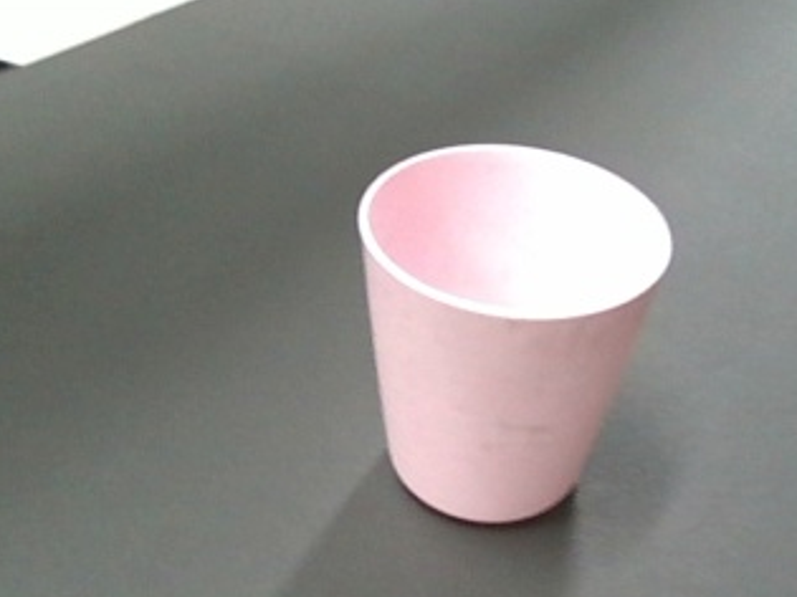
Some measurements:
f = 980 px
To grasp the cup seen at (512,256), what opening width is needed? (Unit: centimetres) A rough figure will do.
About 7cm.

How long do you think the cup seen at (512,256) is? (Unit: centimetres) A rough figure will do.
About 10cm.

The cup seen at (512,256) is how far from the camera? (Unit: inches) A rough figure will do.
About 11in.

